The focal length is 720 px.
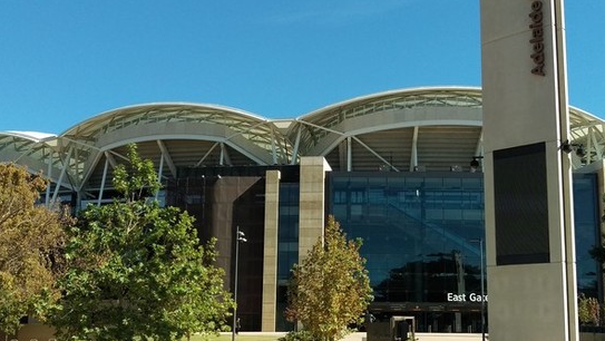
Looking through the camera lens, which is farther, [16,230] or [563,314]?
[16,230]

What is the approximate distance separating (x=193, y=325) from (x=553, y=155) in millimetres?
10782

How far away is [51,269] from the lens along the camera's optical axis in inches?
2215

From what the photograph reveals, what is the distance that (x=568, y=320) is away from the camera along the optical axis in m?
17.0

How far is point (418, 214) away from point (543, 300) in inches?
2111

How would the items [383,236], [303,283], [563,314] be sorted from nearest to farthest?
[563,314] → [303,283] → [383,236]

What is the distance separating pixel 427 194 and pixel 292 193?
1348cm

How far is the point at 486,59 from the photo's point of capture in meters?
19.4

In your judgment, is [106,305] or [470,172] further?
[470,172]

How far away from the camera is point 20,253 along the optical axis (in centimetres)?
4535

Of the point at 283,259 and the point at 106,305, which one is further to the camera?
the point at 283,259

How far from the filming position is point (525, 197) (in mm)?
18038

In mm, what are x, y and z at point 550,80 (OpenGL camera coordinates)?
(6244, 2251, -18003)

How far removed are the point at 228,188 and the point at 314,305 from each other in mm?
44441

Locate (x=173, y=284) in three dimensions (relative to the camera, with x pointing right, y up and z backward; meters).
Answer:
(-3.35, -2.97, -18.87)

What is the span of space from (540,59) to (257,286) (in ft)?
183

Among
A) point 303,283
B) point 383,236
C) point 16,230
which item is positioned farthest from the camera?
point 383,236

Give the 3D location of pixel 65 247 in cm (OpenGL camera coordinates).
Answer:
(-650, -213, -2000)

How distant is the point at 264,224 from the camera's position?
238ft

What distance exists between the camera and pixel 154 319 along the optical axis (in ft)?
61.8

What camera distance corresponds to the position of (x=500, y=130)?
61.5ft

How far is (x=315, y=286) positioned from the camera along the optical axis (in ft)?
101

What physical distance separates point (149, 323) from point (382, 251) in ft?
173
